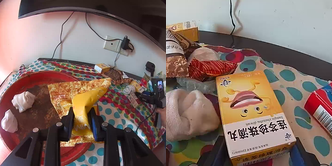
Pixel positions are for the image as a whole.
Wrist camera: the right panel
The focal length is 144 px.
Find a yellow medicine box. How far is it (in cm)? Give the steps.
Pixel: (253, 116)
Opposite edges: (222, 123), (282, 108)
Span in pixels = √((282 - 222)² + (123 - 108)²) = 62 px
Physical span ≈ 5.1 cm
Depth = focal length · physical span / span in pixels = 144 · 5.1 / 62 = 11.8 cm
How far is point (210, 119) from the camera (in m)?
0.117
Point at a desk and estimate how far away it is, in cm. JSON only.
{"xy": [301, 59], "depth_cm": 24.6}
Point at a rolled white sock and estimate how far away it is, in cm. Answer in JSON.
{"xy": [182, 114], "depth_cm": 10.1}
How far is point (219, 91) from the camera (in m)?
0.128
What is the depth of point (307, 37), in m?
0.248
